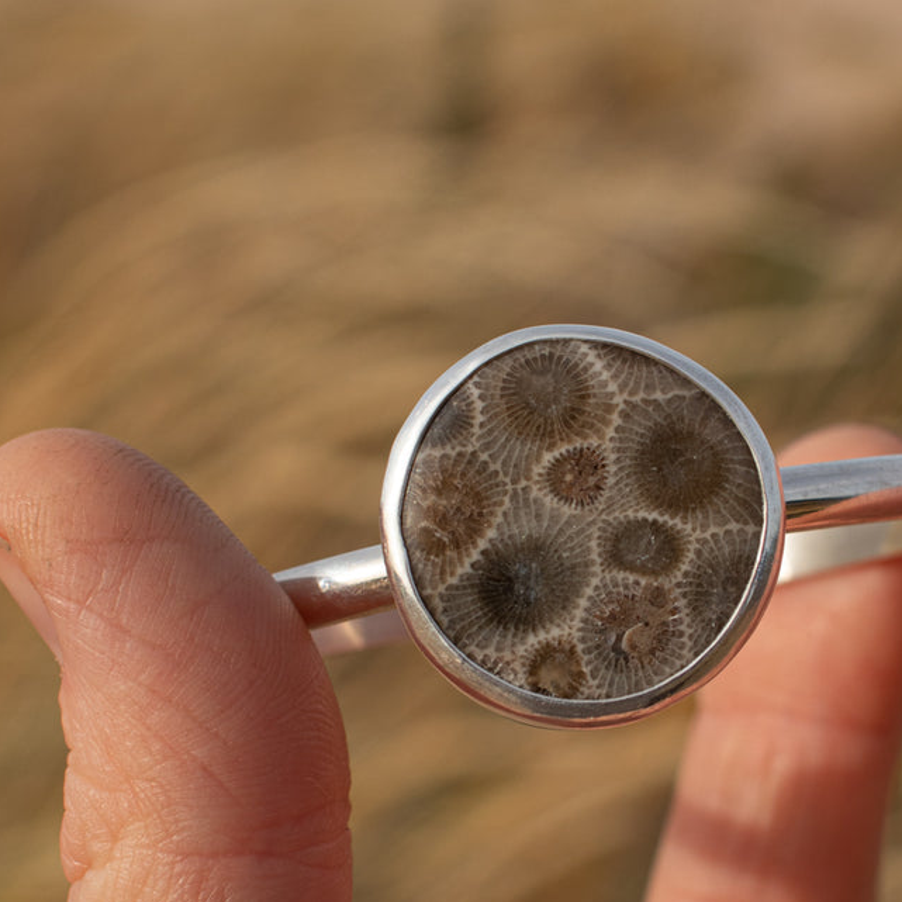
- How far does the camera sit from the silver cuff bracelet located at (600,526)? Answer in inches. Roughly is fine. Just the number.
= 6
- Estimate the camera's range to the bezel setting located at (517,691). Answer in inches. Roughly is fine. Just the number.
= 6
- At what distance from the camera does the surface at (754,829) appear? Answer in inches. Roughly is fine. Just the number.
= 8
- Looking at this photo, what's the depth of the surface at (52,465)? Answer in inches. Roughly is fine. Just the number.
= 5
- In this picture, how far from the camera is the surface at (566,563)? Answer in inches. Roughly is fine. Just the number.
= 6
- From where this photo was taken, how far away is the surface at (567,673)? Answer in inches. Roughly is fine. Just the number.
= 6
